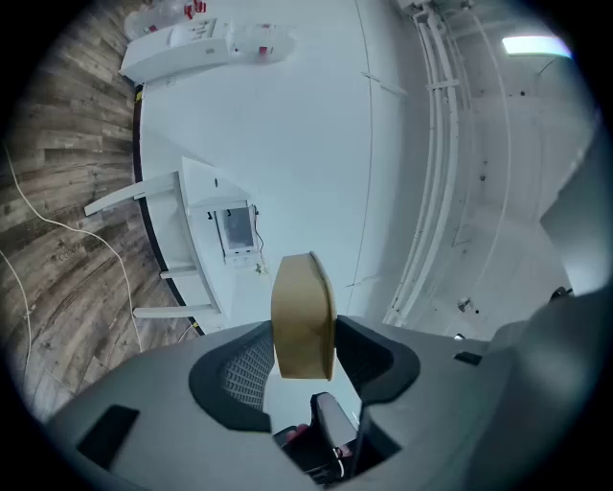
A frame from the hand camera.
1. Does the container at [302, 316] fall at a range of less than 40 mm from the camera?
No
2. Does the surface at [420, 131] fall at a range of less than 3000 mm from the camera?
Yes
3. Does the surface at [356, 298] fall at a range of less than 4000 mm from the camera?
Yes
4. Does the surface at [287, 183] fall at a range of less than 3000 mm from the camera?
Yes
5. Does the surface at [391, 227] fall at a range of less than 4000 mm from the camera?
Yes
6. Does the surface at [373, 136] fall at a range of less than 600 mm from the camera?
No
